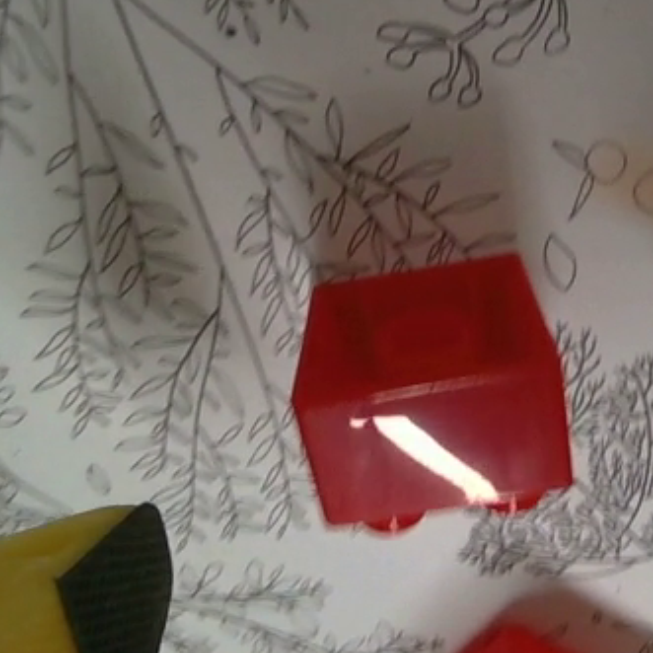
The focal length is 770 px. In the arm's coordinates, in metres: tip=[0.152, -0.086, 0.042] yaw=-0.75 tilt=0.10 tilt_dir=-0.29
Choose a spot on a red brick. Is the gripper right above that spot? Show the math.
Red brick: at (431, 391)
Spot straight below the gripper: (446, 530)
Gap right in the image ≈ -0.001 m
Gap up in the image ≈ 0.021 m
Image right, in the arm's axes = (cos(yaw), sin(yaw)) = (cos(-0.75), sin(-0.75)) = (0.732, -0.682)
Image up, in the arm's axes = (-sin(yaw), cos(yaw)) = (0.682, 0.732)
Move = gap right * image right + gap up * image up = -0.001 * (0.732, -0.682) + 0.021 * (0.682, 0.732) = (0.014, 0.016) m
New position = tip + move = (0.152, -0.086) + (0.014, 0.016) = (0.166, -0.070) m
Length of the move = sqrt(0.014^2 + 0.016^2) = 0.021 m
Lined up (within 0.02 m)? 0.021 >= 0.02, so no
